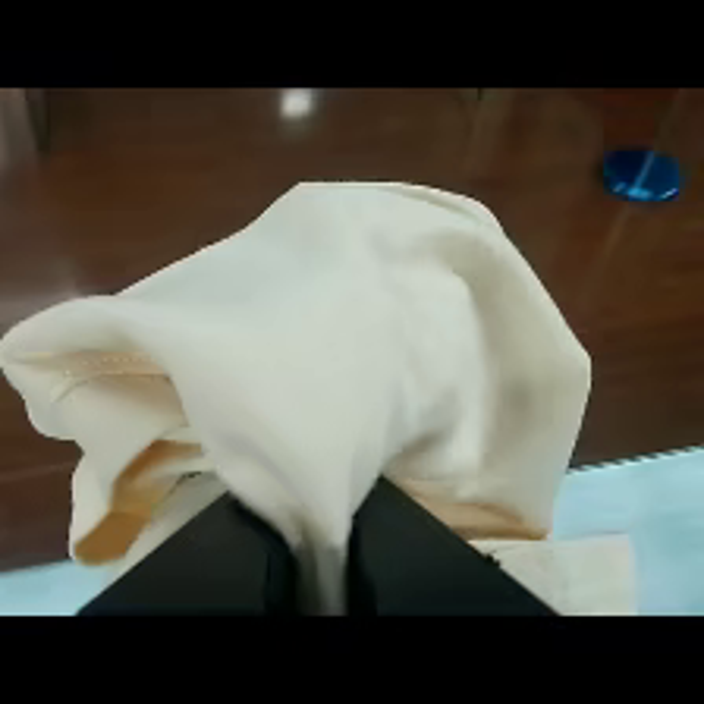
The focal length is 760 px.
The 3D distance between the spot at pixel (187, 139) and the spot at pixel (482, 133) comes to thirty-seven centimetres.
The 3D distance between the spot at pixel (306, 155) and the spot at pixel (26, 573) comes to fifty-eight centimetres.
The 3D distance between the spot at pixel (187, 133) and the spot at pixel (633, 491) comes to sixty-six centimetres.
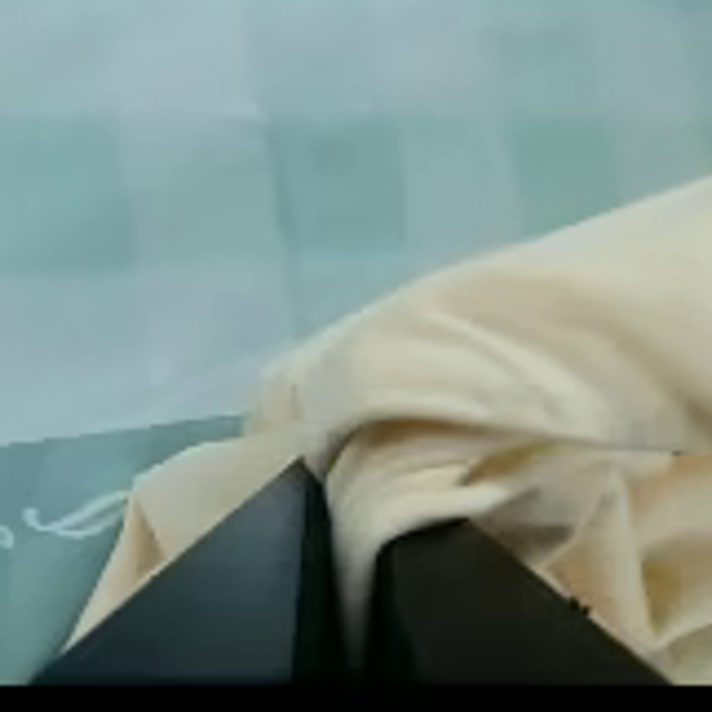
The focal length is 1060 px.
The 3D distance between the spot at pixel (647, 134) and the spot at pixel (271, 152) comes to thirteen centimetres.
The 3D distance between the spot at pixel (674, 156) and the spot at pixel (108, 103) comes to eighteen centimetres.
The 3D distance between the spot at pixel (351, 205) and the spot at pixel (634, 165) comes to ten centimetres.
